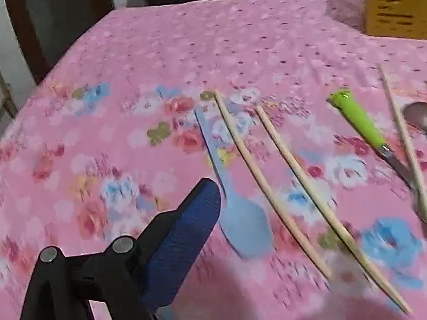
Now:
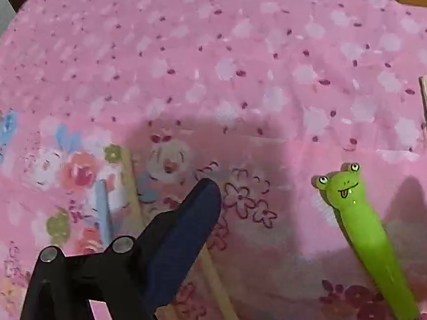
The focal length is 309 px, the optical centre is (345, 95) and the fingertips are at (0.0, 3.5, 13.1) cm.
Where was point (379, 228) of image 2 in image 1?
[361, 110]
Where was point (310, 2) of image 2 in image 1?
[315, 34]
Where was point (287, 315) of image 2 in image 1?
[316, 150]
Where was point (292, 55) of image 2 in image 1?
[309, 55]
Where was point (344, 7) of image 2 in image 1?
[335, 37]
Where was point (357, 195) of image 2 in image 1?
[348, 98]
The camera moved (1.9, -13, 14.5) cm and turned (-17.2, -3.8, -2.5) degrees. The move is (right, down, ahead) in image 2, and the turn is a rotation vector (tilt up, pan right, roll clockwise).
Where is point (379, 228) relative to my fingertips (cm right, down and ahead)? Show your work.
Same point in image 1: (361, 110)
Lens distortion: large, but it mostly cancels out here
With the camera's turn undone = (361, 110) rotated by (17.2, 3.8, 2.5) degrees = (384, 17)
Parallax in y = 17 − 228 = -211 px
Pixels from centre = 17 − 95 = -78 px
Depth = (focal length × move down − pixels from centre × move ahead) / parallax = (309 × (-13) − (-78) × 14.5) / (-211) = (-4017 − (-1131)) / (-211) = -2886 / (-211) = 13.7 cm
Right of the camera ≈ 1.6 cm
Down from the camera ≈ 6.4 cm
Offset = (right, down, depth) − fingertips = (1.6, 6.4, 13.7) − (0.0, 3.5, 13.1) = (1.6, 2.9, 0.6) cm
Between the fingers? no
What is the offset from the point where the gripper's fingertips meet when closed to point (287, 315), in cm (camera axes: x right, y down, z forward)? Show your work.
Same point in image 1: (316, 150)
Lens distortion: too large to triangulate
Depth ≈ 11.1 cm
Right of the camera ≈ -2.6 cm
Down from the camera ≈ 9.9 cm
Offset = (right, down, depth) − fingertips = (-2.6, 9.9, 11.1) − (0.0, 3.5, 13.1) = (-2.6, 6.4, -2.0) cm
Between the fingers? no
